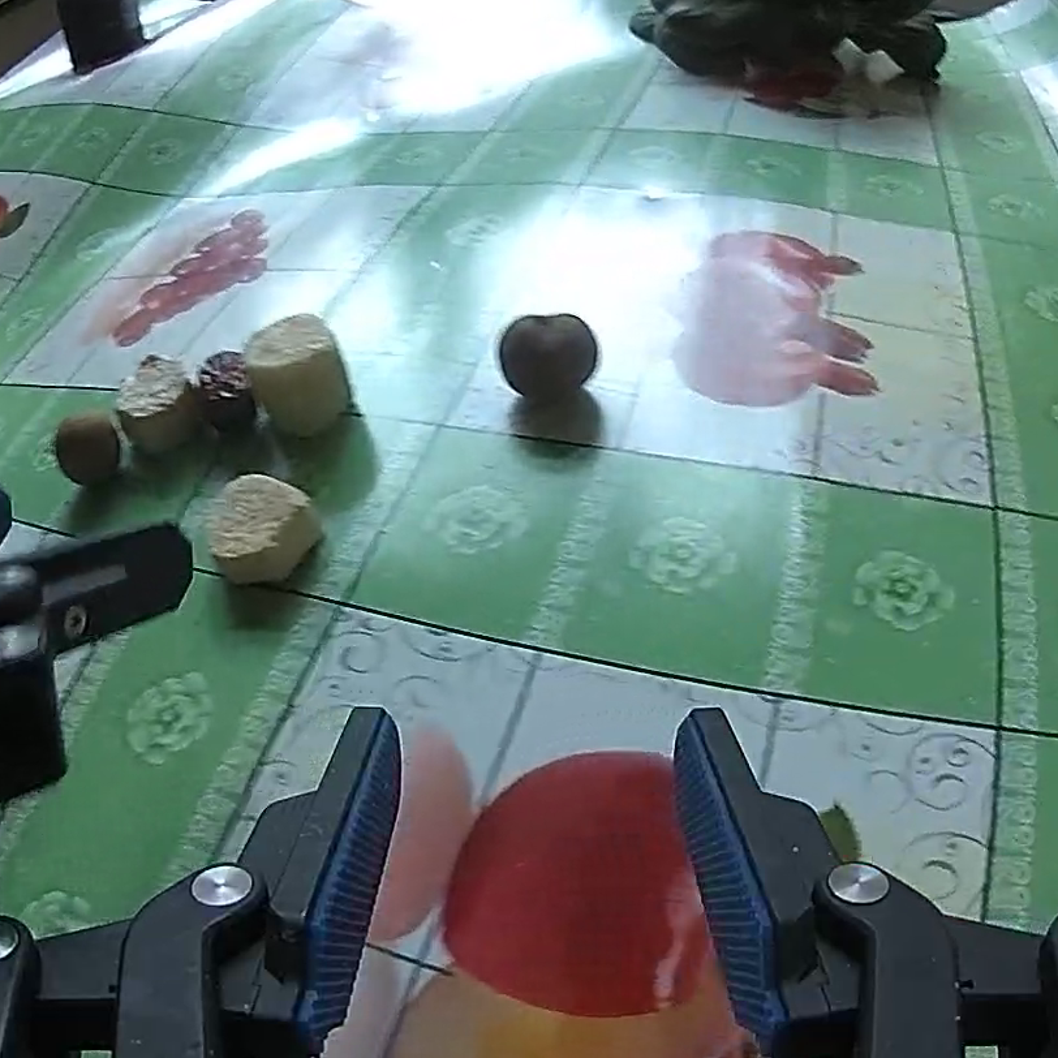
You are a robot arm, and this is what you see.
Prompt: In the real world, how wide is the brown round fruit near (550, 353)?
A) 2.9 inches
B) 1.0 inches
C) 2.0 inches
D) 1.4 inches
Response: B

